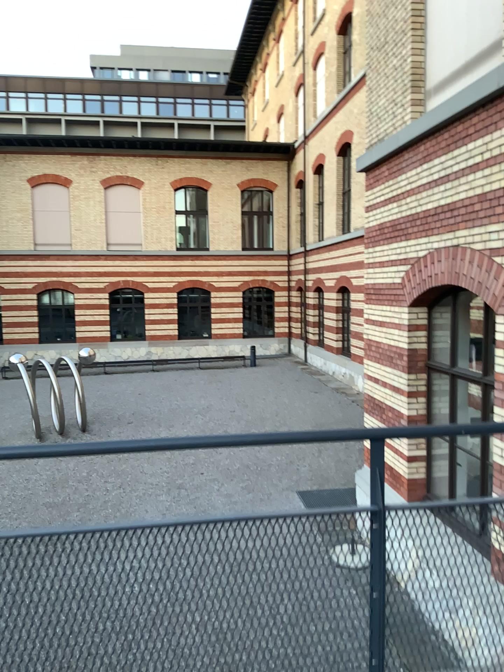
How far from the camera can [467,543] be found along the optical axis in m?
1.54

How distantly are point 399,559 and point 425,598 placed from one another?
0.14 m

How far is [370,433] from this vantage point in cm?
147

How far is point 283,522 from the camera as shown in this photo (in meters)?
1.47

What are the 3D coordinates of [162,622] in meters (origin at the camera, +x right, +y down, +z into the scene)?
(-0.23, 0.76, 1.44)

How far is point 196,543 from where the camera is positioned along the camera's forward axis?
4.72ft

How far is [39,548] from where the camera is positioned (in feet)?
4.53

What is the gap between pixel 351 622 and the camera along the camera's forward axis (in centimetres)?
152

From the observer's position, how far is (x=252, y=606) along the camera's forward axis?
147cm

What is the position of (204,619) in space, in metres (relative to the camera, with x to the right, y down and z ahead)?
(-0.12, 0.76, 1.45)

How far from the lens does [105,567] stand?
140cm

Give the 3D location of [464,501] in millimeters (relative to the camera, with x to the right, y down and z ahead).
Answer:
(588, 475, 1530)

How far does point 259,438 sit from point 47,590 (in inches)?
26.0

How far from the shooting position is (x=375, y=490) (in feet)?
4.90
